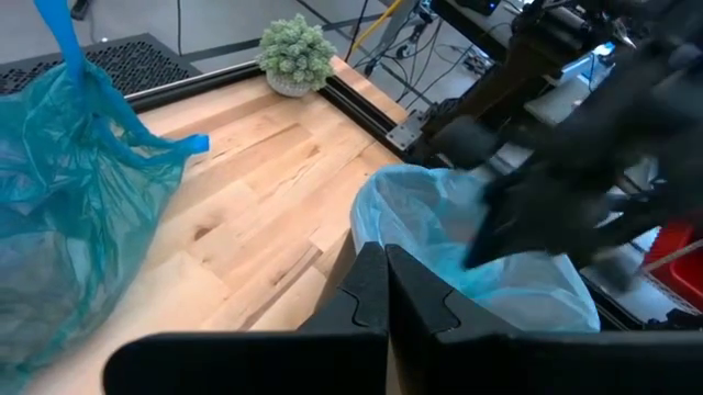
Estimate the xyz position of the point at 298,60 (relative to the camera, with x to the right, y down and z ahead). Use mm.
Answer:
(-102, -255, 647)

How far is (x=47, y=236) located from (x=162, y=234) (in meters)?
0.140

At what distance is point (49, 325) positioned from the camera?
296 mm

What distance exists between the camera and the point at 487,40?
35.84 inches

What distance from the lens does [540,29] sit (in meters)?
0.574

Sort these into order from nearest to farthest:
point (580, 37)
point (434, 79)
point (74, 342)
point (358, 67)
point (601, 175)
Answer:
1. point (601, 175)
2. point (74, 342)
3. point (580, 37)
4. point (358, 67)
5. point (434, 79)

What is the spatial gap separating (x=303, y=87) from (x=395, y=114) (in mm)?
276

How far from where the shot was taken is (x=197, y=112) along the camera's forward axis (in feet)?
1.991

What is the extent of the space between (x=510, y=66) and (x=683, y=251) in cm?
173.4

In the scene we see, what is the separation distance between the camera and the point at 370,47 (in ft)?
9.369

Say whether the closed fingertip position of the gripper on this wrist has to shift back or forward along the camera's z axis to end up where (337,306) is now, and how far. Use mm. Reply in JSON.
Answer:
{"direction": "back", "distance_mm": 44}

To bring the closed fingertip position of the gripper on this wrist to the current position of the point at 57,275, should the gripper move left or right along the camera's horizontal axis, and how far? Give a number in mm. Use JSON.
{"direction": "left", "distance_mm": 271}

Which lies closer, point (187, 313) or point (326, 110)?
point (187, 313)

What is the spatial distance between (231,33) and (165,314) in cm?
222.1

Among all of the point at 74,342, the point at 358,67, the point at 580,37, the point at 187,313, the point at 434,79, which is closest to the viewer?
the point at 74,342

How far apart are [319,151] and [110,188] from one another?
363 mm

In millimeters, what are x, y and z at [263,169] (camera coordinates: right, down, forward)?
(-152, -52, 591)

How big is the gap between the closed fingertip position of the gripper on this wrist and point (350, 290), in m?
0.038

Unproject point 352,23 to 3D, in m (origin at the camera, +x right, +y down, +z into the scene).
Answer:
(-0.020, -1.533, 3.059)

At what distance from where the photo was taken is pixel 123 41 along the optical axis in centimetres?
93.0

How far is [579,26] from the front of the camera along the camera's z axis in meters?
0.553

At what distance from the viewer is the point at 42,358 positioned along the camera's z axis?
0.293 metres

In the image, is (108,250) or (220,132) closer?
(108,250)

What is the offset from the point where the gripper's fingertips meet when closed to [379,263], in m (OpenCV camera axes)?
(-0.004, -0.003, -0.021)

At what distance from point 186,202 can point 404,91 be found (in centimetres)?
234.1

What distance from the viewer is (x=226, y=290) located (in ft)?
1.451
